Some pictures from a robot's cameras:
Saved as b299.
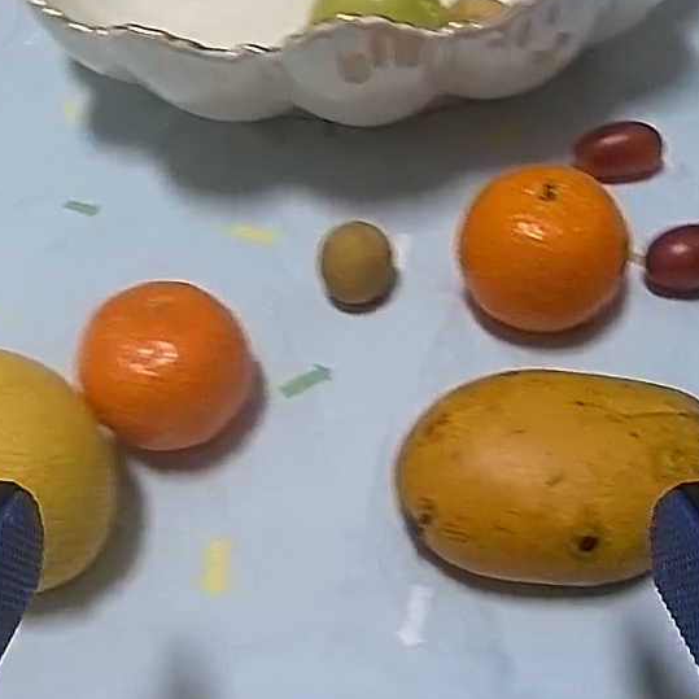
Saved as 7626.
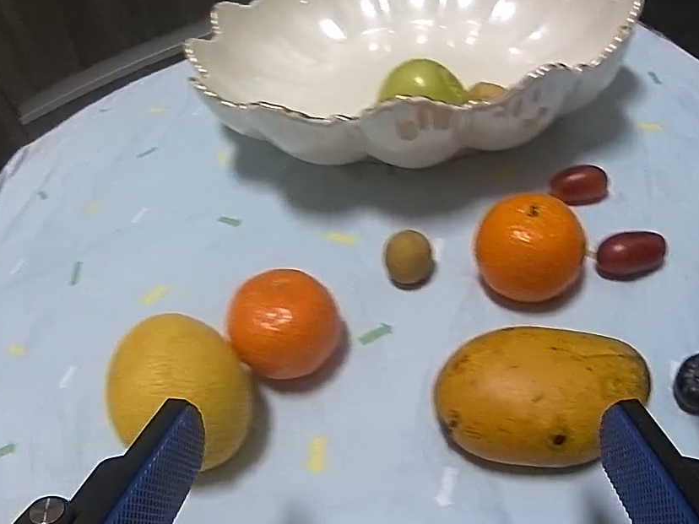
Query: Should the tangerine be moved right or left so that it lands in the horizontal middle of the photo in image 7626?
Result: left
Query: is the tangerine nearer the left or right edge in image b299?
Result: right
